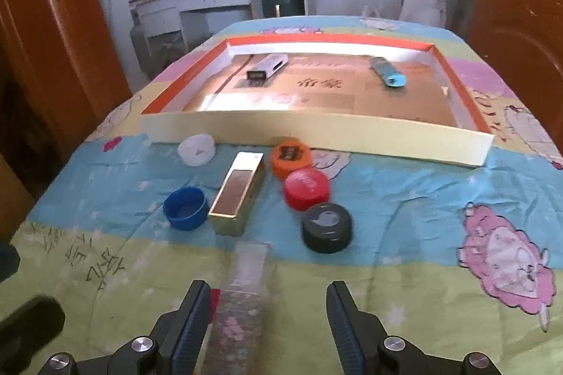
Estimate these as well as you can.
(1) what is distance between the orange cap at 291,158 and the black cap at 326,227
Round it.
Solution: 6 cm
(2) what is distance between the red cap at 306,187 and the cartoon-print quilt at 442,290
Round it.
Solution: 10 cm
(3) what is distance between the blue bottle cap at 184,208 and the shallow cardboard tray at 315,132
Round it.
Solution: 11 cm
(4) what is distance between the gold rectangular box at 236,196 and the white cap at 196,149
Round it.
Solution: 8 cm
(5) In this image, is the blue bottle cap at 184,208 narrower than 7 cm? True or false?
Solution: True
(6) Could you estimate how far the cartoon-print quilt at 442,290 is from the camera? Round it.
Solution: 13 cm
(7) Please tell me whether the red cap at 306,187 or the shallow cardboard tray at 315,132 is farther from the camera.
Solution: The shallow cardboard tray
